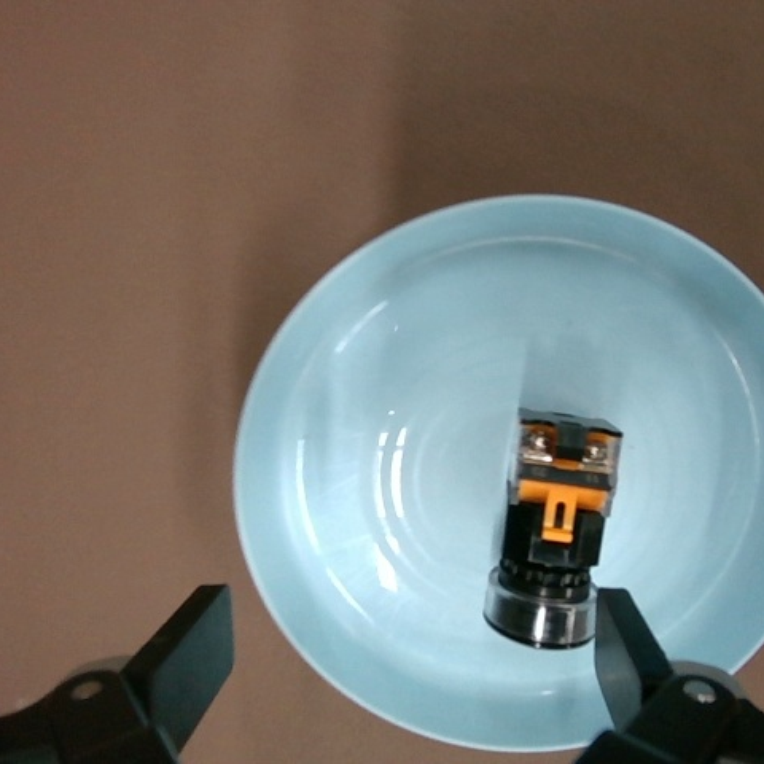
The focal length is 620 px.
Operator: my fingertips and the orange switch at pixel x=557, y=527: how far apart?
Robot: 47 mm
